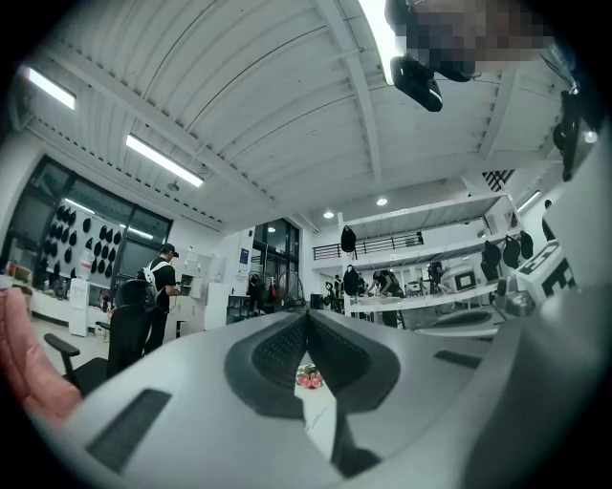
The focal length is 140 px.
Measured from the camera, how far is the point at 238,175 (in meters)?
2.02

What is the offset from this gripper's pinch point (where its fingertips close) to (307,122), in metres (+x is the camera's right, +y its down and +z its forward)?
(0.017, -1.385, 1.249)

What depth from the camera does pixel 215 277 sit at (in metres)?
2.91

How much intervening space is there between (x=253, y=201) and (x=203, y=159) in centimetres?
133.4

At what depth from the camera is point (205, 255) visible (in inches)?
107.44

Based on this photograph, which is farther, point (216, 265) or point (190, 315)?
point (216, 265)

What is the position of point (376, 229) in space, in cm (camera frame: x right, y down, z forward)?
(86.1, -13.5, 164.7)

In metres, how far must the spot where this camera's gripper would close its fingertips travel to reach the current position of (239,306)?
4.26

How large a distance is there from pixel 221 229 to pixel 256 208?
138.3 cm

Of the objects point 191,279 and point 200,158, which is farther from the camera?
point 191,279

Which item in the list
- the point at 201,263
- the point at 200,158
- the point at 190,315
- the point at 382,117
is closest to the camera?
the point at 382,117

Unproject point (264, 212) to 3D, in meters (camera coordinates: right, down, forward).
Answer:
(-0.856, -0.595, 2.940)

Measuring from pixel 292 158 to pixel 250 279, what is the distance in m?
3.68

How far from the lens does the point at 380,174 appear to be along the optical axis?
1825mm

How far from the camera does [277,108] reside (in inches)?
46.59

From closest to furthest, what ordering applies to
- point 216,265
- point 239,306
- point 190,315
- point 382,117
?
point 382,117 < point 190,315 < point 216,265 < point 239,306

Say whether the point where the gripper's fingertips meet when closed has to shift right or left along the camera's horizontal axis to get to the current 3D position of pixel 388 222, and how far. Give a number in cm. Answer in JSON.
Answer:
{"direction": "right", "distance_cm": 90.5}

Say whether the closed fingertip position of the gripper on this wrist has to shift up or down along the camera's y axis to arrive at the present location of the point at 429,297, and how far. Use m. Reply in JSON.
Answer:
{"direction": "down", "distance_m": 0.463}

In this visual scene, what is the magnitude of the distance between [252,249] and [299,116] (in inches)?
169.92

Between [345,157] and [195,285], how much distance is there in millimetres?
3440

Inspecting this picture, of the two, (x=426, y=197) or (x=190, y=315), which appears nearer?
(x=190, y=315)

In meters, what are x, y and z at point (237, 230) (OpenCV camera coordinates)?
(-1.696, -0.255, 3.430)

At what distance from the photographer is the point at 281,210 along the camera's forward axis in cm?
272.8

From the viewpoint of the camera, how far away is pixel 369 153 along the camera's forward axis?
5.651 feet

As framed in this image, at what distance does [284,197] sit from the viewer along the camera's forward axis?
2682 millimetres

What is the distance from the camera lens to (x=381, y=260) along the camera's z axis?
1201 millimetres

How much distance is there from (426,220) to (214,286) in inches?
150.23
